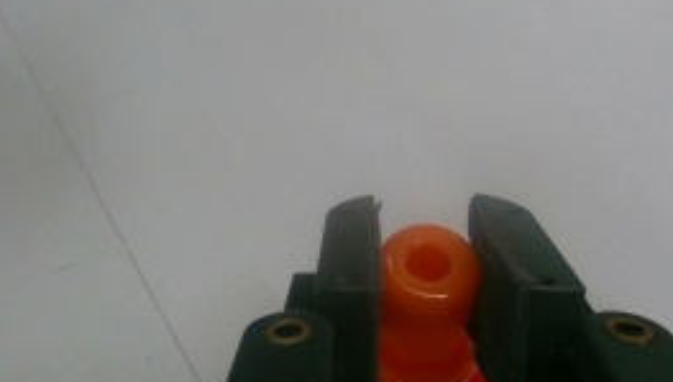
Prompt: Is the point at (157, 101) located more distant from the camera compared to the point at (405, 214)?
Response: yes

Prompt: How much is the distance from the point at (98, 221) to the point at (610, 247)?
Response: 15.8 cm

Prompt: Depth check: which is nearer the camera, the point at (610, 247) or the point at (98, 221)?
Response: the point at (610, 247)

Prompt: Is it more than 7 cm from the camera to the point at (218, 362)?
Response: yes

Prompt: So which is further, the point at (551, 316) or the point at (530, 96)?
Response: the point at (530, 96)

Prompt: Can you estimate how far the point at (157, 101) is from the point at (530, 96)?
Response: 14.2 cm

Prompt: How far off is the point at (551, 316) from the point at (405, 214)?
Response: 10.2 cm

